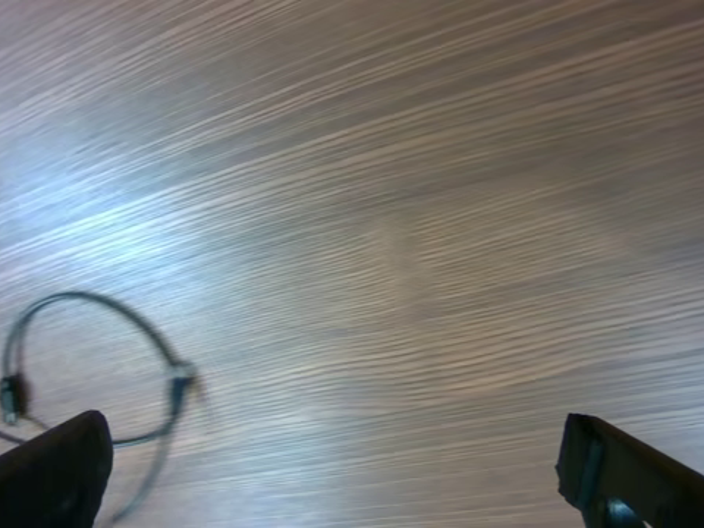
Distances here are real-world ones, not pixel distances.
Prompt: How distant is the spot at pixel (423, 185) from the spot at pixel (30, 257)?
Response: 225 millimetres

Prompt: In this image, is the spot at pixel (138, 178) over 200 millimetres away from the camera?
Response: yes

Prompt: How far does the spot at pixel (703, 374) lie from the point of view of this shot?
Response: 227 millimetres

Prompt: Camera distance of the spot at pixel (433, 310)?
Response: 239 millimetres

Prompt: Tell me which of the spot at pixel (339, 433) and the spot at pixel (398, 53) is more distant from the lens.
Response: the spot at pixel (339, 433)

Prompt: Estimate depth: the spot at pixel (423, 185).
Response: 225 millimetres

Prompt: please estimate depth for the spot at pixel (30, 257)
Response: 268 millimetres

